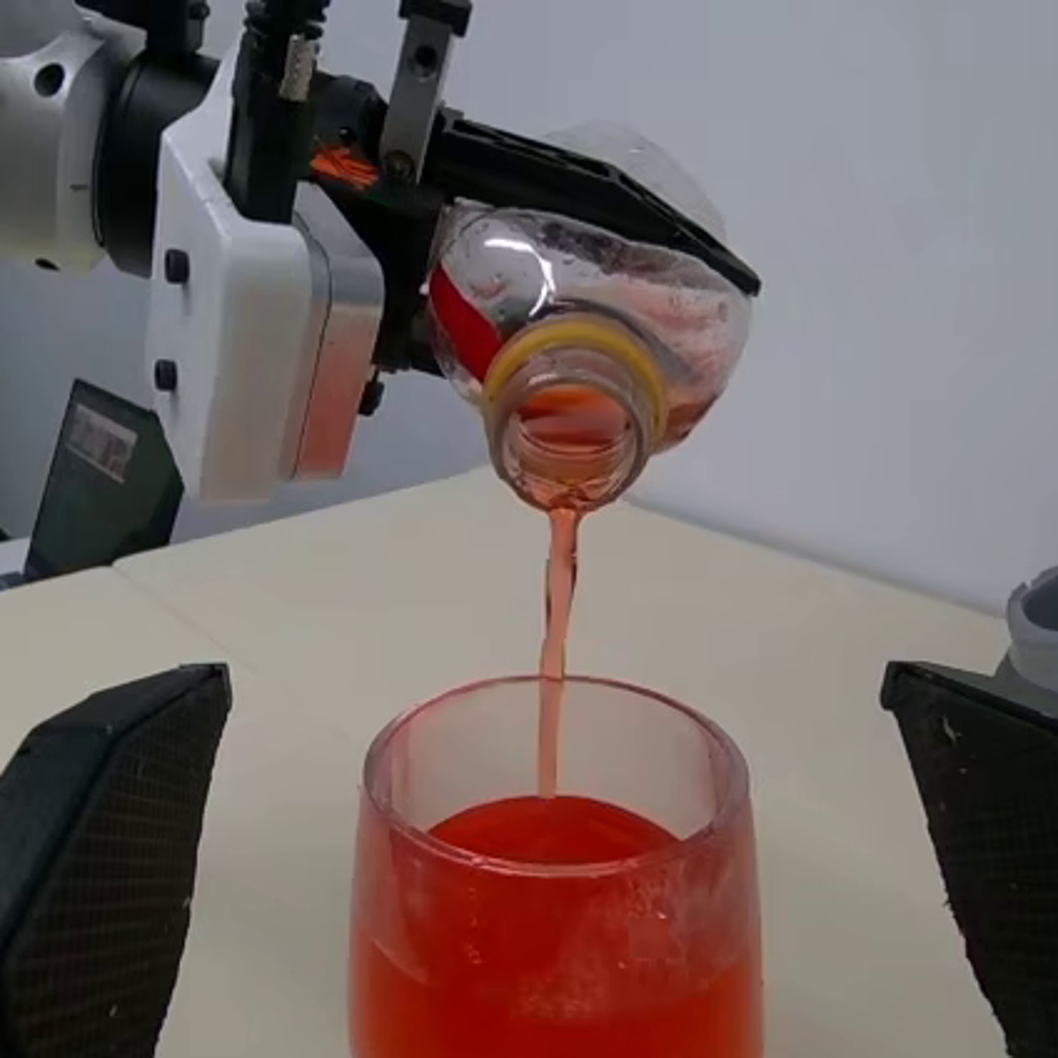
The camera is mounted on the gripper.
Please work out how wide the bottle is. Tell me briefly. In reality, the bottle is 58 millimeters wide.
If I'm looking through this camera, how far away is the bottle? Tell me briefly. The bottle sits 174 millimeters from the camera.
